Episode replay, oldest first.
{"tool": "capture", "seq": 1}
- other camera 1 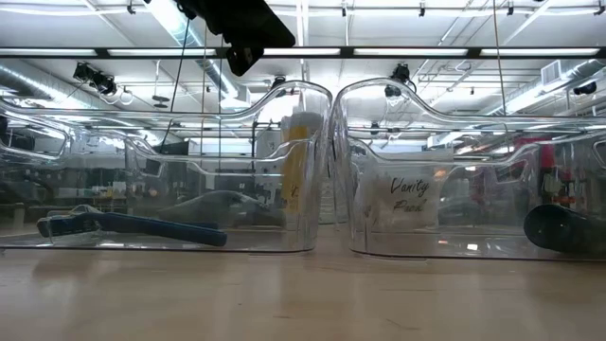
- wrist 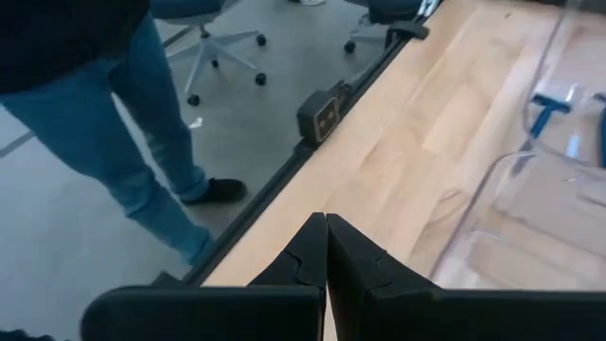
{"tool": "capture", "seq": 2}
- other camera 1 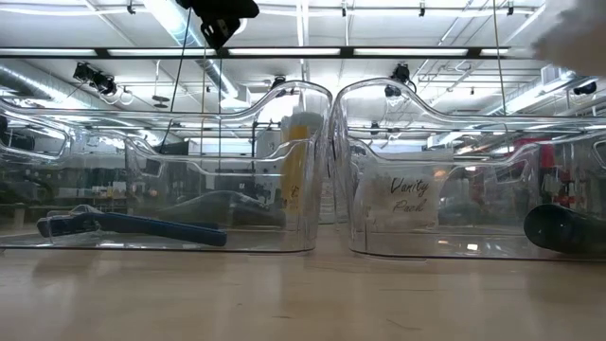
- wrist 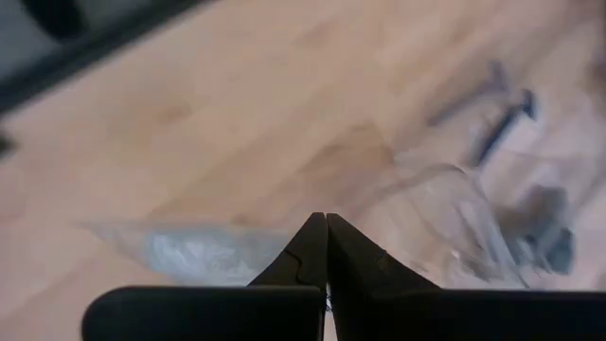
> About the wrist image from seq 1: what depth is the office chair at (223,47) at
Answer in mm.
1847
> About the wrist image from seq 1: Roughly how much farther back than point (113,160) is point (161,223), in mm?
217
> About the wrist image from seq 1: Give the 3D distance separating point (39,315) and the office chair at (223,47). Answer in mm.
1548
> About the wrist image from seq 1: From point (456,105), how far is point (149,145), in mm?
923
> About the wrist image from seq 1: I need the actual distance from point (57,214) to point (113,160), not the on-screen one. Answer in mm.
911
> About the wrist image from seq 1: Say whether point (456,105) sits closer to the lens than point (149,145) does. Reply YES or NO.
YES
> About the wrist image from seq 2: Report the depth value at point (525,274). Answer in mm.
435
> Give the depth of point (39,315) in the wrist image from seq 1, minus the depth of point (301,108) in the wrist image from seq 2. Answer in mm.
824
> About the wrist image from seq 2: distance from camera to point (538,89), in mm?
393
